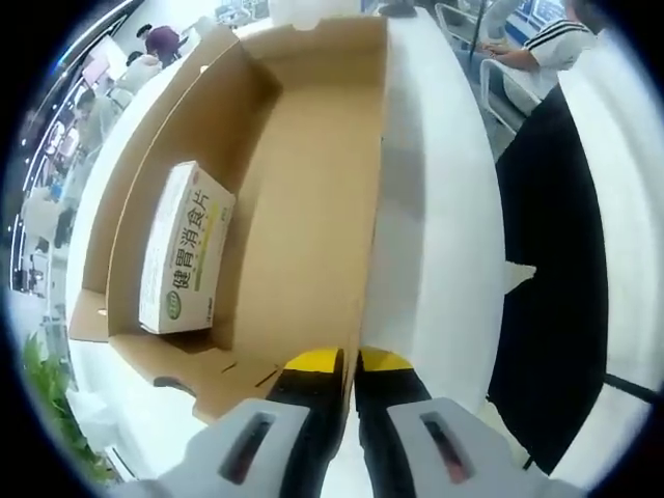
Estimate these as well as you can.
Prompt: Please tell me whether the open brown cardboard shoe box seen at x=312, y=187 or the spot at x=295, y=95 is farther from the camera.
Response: spot at x=295, y=95

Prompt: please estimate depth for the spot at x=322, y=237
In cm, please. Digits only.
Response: 16.3

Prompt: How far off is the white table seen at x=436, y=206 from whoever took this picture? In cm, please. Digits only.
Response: 15.7

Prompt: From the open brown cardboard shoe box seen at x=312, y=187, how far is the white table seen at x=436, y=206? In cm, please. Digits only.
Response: 9.9

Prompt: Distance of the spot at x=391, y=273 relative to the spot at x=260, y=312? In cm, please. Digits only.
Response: 10.3

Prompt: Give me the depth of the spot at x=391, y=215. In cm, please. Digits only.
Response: 16.0

